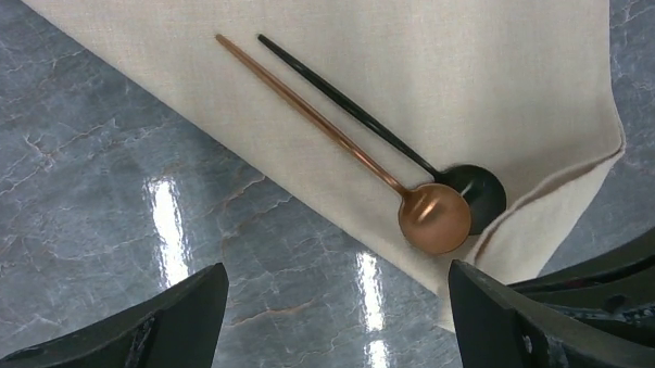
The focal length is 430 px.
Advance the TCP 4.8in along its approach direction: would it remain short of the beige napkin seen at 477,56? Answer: yep
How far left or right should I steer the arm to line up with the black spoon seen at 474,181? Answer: 3.8in right
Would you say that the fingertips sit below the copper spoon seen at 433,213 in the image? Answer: yep
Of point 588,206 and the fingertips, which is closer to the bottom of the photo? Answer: the fingertips
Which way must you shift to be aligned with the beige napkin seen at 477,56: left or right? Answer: right
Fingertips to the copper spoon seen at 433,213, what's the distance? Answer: about 6.6in
